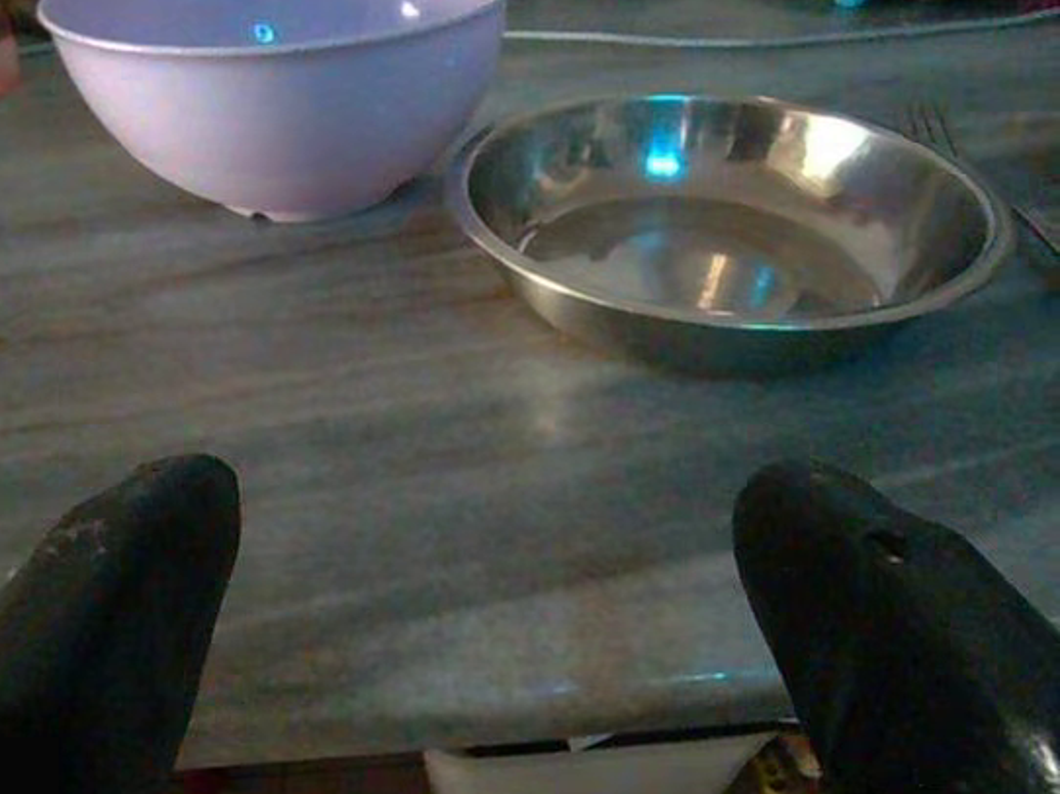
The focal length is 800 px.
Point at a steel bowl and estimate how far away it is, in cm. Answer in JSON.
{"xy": [728, 220], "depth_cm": 23.9}
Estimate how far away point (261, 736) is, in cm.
13.3
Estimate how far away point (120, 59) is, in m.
0.207
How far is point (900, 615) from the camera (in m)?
0.067
